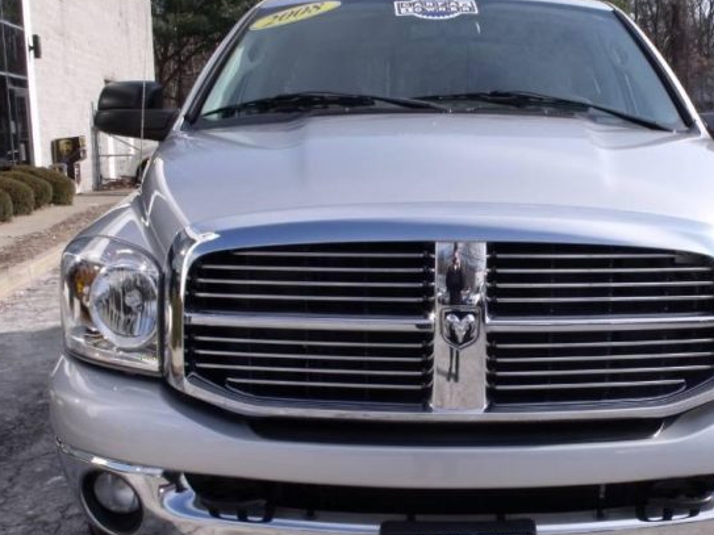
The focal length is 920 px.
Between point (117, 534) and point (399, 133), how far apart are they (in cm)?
135

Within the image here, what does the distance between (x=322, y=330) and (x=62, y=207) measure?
15.8 m

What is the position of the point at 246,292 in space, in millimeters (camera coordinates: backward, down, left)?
(-2130, 58, 254)

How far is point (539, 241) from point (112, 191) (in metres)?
21.4

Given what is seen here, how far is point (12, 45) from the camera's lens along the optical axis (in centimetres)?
1838

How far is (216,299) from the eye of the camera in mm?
2151

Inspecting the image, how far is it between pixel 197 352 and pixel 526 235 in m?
0.81

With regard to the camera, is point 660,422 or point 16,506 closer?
point 660,422

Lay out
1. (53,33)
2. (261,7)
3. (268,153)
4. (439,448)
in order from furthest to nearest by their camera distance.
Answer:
(53,33), (261,7), (268,153), (439,448)

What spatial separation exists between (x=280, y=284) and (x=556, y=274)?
24.9 inches

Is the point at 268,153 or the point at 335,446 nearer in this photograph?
the point at 335,446

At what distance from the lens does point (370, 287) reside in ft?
6.85

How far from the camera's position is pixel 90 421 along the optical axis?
7.21ft

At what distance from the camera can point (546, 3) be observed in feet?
12.8

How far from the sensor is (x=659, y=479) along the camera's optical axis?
2041mm

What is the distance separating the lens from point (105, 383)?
2.25m

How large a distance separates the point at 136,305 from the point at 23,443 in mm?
2424

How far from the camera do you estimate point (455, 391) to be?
208cm

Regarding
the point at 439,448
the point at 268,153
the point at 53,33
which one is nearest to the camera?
the point at 439,448

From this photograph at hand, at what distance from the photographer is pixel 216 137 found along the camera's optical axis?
299 centimetres

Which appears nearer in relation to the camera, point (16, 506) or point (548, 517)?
point (548, 517)

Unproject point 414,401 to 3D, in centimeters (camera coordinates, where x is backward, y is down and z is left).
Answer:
(-212, 31, -13)

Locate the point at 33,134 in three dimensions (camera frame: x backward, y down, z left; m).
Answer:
(-19.29, -2.72, 6.63)
